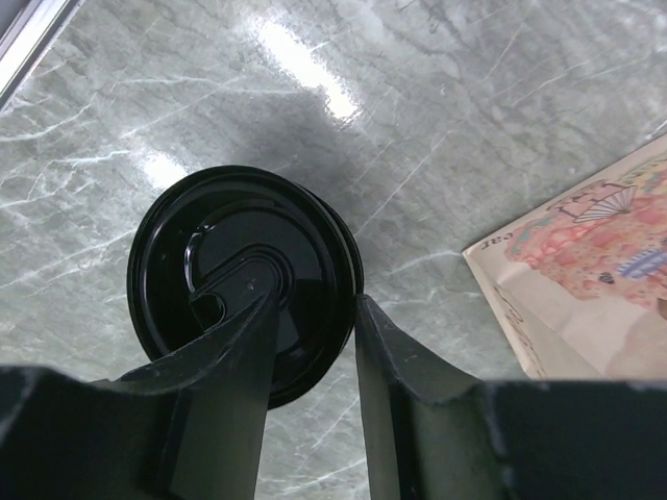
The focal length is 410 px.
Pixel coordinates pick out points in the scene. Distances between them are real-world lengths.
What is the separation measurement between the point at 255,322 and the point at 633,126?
0.878 ft

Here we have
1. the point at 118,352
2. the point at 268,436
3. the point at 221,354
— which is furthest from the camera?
the point at 268,436

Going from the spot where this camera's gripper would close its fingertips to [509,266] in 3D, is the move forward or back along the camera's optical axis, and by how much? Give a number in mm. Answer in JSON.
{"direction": "forward", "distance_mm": 71}

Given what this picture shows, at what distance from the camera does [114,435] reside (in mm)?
46

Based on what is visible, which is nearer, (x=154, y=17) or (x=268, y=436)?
(x=154, y=17)

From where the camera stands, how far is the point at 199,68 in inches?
8.73

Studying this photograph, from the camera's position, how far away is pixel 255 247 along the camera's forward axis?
0.160 meters

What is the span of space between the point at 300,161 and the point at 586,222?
16.0 cm

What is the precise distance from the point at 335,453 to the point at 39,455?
0.317 m

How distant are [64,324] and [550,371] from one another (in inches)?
11.73

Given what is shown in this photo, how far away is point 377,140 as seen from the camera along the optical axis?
24.1 cm

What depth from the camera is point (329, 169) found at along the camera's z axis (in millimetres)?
245

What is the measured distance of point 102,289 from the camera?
260mm

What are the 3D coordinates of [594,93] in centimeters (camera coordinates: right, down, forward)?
(15.7, -9.5, 24.1)

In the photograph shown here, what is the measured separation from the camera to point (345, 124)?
0.237m

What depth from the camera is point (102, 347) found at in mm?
273

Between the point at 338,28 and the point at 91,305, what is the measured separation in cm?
22.8

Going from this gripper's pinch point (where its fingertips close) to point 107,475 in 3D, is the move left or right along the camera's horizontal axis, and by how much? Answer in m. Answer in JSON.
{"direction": "left", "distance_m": 0.019}

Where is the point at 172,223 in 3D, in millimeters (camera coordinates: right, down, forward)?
(-61, -11, 156)

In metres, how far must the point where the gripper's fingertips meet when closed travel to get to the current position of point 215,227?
0.051

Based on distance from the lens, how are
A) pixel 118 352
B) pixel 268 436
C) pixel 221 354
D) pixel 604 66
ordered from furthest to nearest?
pixel 268 436, pixel 118 352, pixel 604 66, pixel 221 354

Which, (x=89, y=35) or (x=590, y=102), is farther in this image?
(x=590, y=102)

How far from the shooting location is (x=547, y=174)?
256mm

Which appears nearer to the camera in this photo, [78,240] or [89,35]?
[89,35]

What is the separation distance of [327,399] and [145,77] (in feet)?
0.788

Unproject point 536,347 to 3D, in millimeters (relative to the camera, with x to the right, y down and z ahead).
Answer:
(109, 51, 216)

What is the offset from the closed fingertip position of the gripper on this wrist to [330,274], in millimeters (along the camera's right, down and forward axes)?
(5, -9, 5)
